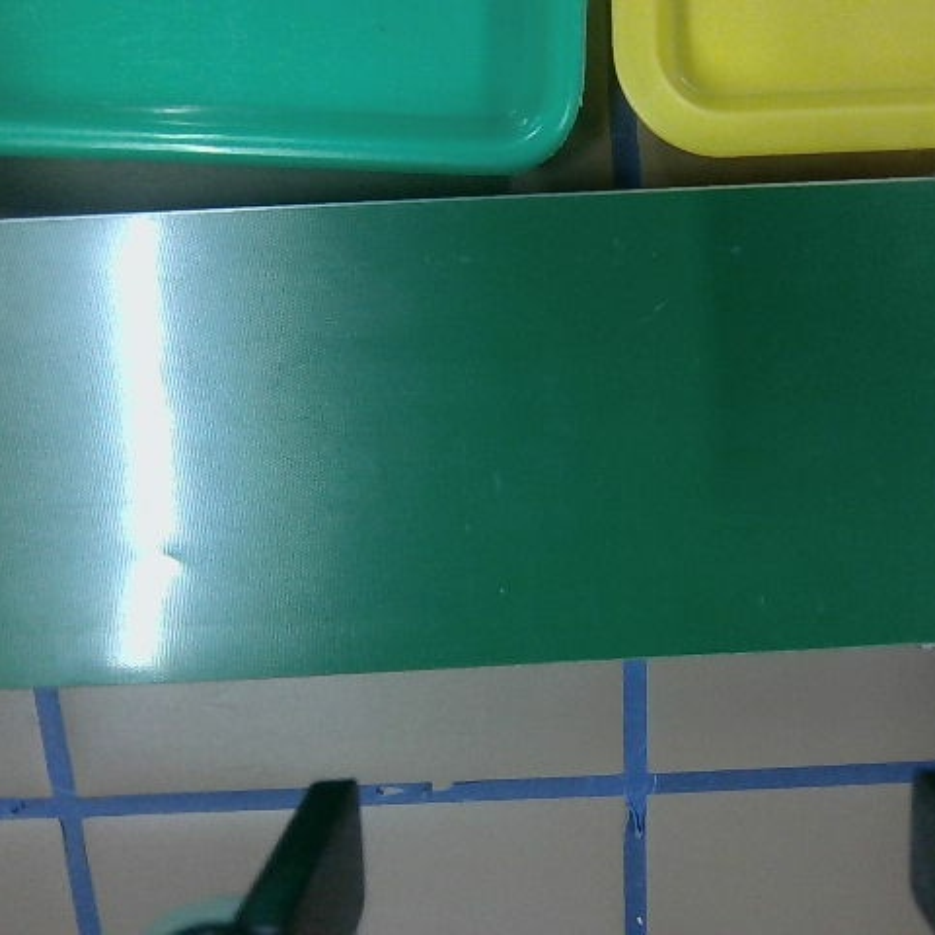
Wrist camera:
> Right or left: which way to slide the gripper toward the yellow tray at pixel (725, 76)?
Right
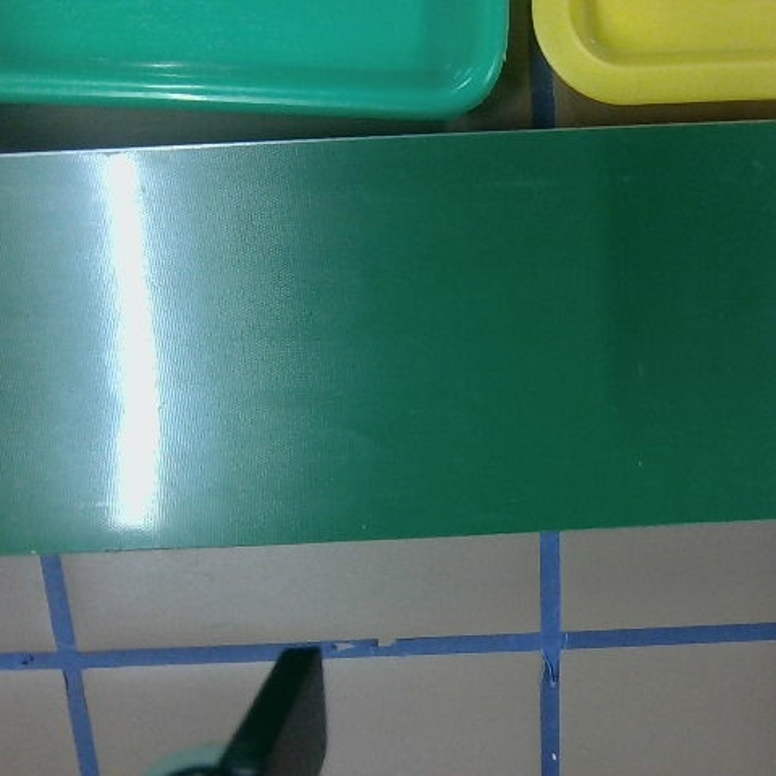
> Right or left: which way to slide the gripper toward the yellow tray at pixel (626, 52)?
Right
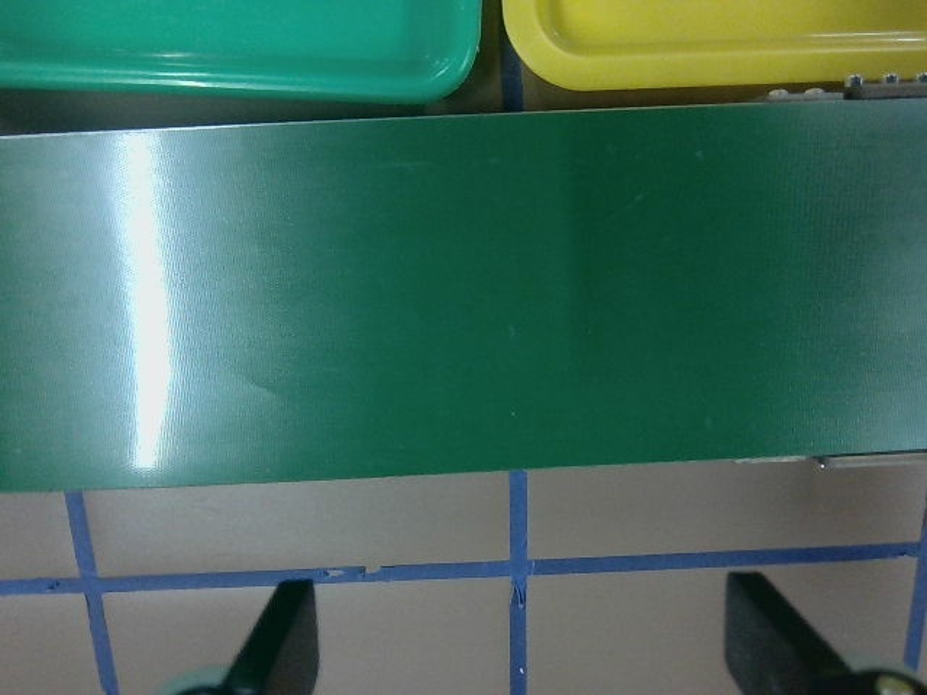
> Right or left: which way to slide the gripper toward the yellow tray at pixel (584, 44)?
Right
